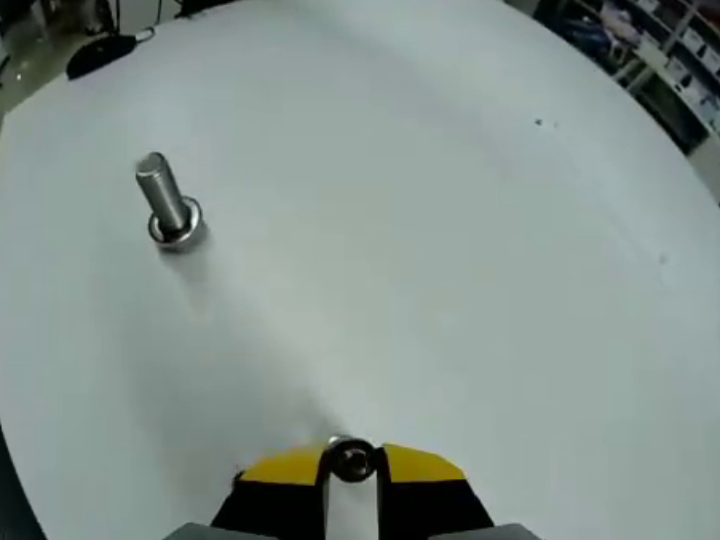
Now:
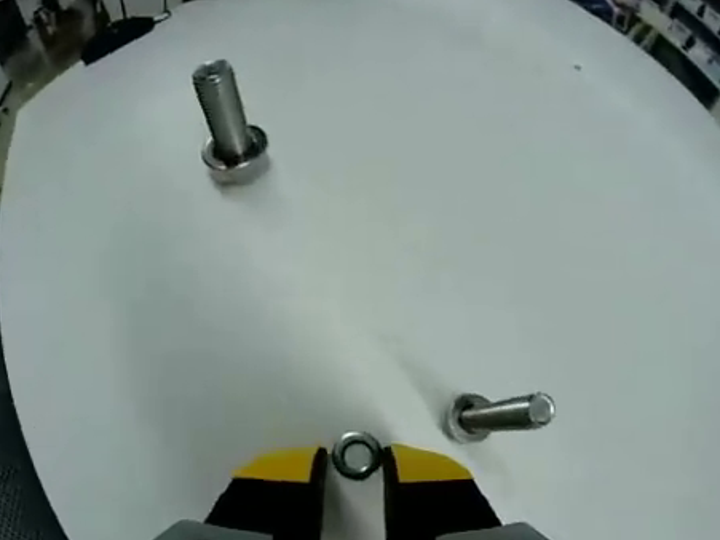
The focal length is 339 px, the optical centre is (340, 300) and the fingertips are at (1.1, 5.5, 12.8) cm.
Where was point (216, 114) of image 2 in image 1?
[157, 198]
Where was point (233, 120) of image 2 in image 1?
[172, 201]
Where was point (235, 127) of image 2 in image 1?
[173, 208]
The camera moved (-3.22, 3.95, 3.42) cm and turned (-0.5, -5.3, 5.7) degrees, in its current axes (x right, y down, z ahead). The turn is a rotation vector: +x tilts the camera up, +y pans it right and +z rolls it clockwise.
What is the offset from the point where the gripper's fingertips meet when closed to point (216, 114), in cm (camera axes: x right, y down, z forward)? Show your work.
In image 1: (157, 198)
Lens distortion: too large to triangulate
Depth by eye ≈ 13.4 cm
Right of the camera ≈ -5.8 cm
Down from the camera ≈ -8.8 cm
From the fingertips = (right, down, depth) - fingertips = (-5.8, -8.8, 13.4) - (1.1, 5.5, 12.8) = (-6.9, -14.3, 0.6) cm
Is that point where the fingertips would close? no
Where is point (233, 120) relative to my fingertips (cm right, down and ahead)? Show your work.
In image 1: (172, 201)
Lens distortion: too large to triangulate
Depth by eye ≈ 14.1 cm
Right of the camera ≈ -5.1 cm
Down from the camera ≈ -8.7 cm
From the fingertips = (right, down, depth) - fingertips = (-5.1, -8.7, 14.1) - (1.1, 5.5, 12.8) = (-6.2, -14.2, 1.3) cm
Is that point where the fingertips would close? no
